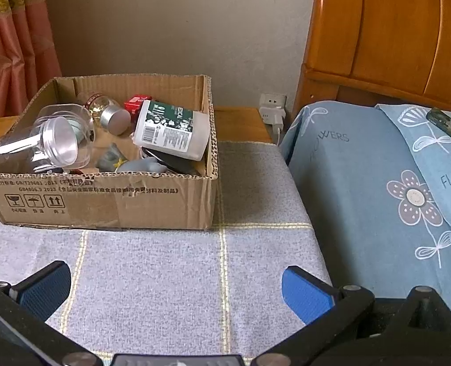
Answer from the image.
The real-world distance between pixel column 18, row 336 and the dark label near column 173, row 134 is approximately 31 centimeters.
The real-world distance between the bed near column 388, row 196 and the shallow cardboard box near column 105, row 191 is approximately 52 centimeters.
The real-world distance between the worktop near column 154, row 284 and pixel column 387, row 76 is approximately 78 centimeters.
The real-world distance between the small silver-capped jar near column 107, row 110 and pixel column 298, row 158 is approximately 55 centimeters.
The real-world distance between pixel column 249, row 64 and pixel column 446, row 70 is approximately 61 centimeters.
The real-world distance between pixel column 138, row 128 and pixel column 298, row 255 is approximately 22 centimeters.
